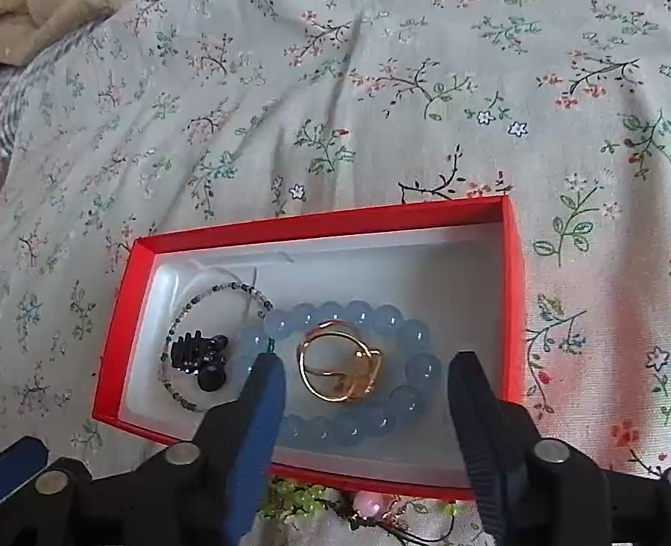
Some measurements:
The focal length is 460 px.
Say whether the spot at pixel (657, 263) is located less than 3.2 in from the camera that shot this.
no
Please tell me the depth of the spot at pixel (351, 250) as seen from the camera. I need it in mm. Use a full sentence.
In this image, the depth of the spot at pixel (351, 250) is roughly 174 mm.
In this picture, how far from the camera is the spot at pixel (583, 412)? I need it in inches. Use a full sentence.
The range from the camera to the spot at pixel (583, 412) is 6 in.
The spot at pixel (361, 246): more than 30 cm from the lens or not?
no
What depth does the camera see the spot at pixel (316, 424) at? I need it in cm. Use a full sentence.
In this image, the depth of the spot at pixel (316, 424) is roughly 15 cm.
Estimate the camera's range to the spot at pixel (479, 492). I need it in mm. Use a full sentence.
The spot at pixel (479, 492) has a depth from the camera of 81 mm.
